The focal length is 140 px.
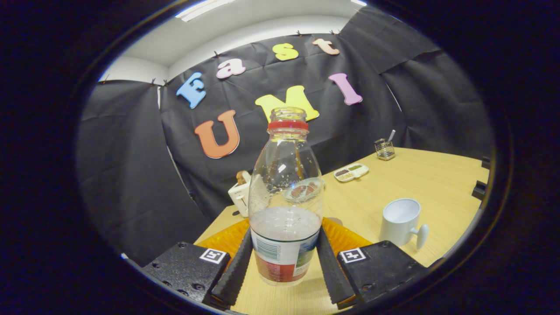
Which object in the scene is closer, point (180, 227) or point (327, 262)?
point (327, 262)

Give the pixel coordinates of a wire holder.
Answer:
(385,148)

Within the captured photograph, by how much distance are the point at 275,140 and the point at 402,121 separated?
1.28 metres

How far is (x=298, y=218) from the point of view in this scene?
0.302 ft

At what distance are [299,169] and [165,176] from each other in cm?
101.1

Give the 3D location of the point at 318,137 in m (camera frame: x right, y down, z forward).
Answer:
(0.216, -0.184, 0.858)

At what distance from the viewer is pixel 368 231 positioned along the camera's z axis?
0.853ft

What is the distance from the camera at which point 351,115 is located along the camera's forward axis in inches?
33.43

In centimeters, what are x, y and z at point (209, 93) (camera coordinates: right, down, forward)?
(-55.5, -59.5, 85.1)

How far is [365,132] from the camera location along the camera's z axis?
0.86 m

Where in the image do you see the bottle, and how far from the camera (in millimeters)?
(285, 205), 92 millimeters

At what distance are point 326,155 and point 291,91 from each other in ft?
1.76

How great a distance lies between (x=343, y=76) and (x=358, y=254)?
117.7 centimetres

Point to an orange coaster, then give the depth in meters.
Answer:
(345, 238), 0.088 meters

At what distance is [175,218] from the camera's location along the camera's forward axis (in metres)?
0.65

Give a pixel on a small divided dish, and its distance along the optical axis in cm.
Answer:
(351, 172), 65.8 cm

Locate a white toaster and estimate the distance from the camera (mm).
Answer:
[240,194], 583 mm

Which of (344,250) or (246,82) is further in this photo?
(246,82)

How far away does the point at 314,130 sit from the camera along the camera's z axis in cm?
85.6

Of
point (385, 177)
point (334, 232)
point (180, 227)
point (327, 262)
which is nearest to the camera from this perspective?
point (327, 262)

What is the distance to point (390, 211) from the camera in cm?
20.5

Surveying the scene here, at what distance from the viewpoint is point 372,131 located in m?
0.86

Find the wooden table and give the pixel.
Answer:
(420, 179)
